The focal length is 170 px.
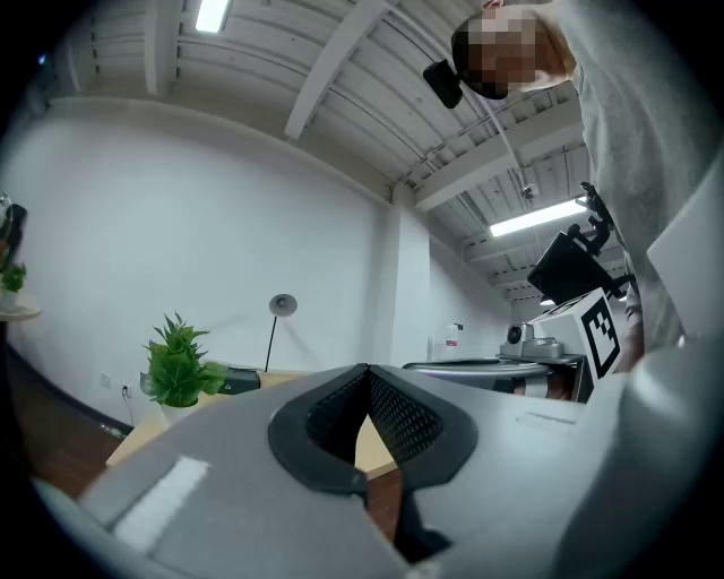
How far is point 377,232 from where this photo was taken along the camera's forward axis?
68.33 inches

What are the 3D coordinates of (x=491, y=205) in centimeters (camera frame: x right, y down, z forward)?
(173.8, -112.4, 191.6)

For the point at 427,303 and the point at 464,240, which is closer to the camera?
the point at 427,303

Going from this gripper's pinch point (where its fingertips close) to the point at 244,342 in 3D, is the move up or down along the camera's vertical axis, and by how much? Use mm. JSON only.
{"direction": "down", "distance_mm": 301}

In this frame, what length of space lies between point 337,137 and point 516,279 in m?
4.578

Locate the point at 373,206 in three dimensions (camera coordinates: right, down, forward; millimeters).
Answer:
(90, -876, 1762)

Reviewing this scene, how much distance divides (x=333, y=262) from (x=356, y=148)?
1.283 metres

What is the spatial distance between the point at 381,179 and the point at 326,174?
673mm

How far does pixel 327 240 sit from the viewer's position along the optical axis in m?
1.385

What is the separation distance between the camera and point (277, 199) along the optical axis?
117.1cm

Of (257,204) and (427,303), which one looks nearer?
(257,204)

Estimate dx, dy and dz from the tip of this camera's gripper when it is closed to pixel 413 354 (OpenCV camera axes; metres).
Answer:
(0.419, 0.556, 1.325)

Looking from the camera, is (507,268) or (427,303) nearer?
(427,303)

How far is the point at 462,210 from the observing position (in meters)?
2.152

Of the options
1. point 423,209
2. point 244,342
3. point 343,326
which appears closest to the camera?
point 244,342

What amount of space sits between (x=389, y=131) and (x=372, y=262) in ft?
4.287

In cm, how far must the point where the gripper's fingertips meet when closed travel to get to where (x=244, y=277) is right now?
119.3

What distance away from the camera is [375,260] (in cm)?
166.1

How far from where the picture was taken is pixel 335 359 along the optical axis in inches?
49.71

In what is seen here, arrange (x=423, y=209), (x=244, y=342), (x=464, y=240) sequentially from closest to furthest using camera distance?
(x=244, y=342) < (x=423, y=209) < (x=464, y=240)

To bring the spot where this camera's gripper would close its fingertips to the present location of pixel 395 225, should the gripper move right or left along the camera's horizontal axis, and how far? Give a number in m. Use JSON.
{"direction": "right", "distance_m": 0.301}

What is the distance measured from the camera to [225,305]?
89.2cm

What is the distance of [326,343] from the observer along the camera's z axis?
1.245 meters

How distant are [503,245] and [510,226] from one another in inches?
48.70

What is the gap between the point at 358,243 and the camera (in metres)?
1.569

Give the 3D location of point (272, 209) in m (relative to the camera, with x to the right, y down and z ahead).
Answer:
(-0.710, -0.583, 1.139)

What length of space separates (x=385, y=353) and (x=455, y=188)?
1.708 m
